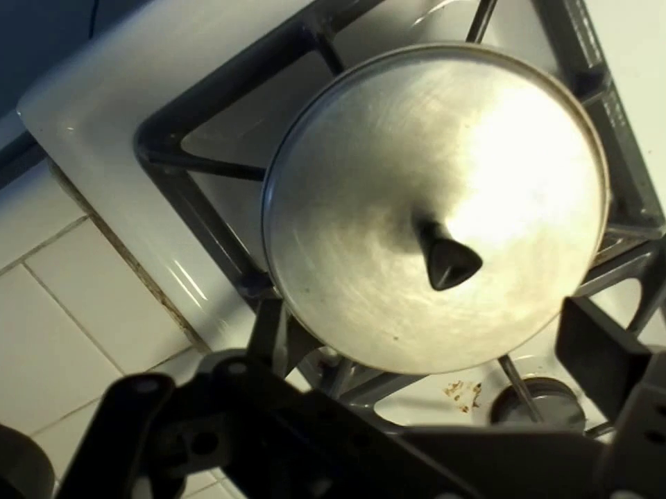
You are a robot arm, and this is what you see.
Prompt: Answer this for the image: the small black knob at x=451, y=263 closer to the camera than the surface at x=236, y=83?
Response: yes

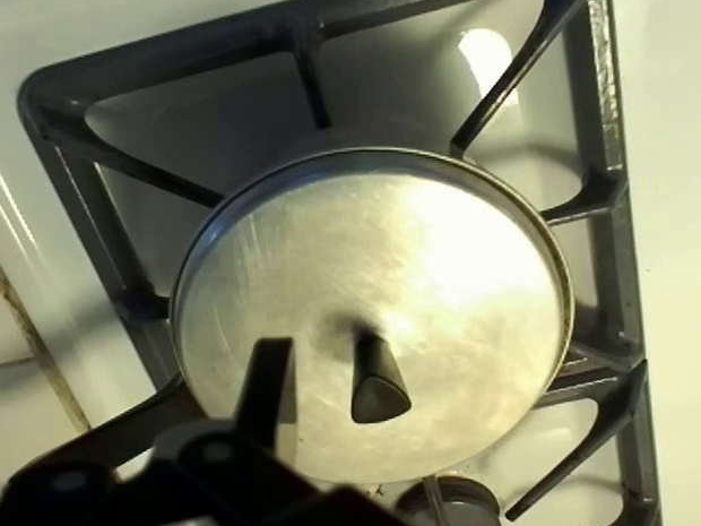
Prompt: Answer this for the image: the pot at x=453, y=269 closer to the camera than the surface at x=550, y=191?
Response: yes

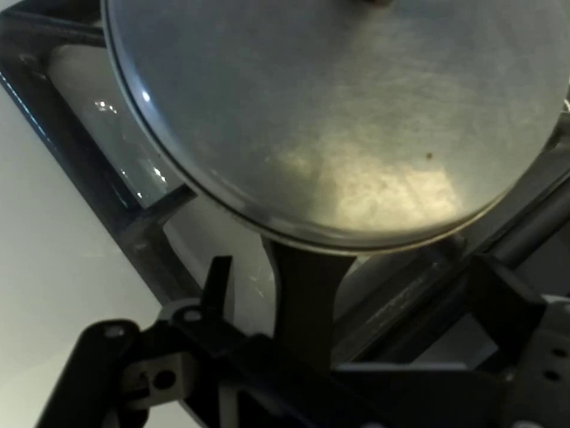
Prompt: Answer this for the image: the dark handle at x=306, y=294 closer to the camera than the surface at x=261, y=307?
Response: yes

